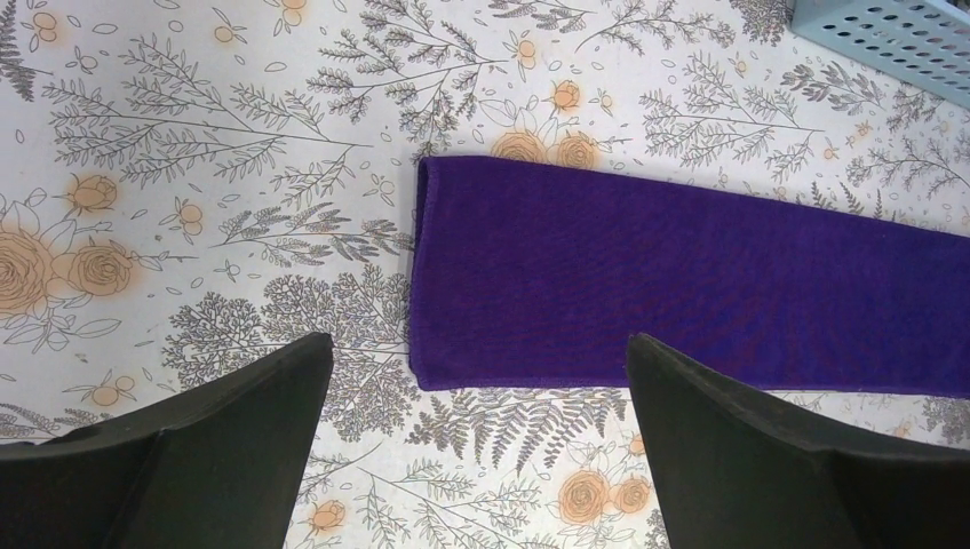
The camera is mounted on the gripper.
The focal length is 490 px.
In order to align with the light blue perforated plastic basket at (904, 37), should the arm translate left or right?
Answer: Right.
what's the side-to-side gap from the fingers to the deep purple terry towel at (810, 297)
Answer: 26.0 centimetres to the right.
Tell me the along-axis distance from the gripper's tips to the deep purple terry towel.
Answer: Approximately 15.9 centimetres.
Along the approach direction, how far is the light blue perforated plastic basket past the fingertips?
Answer: Approximately 27.0 centimetres.
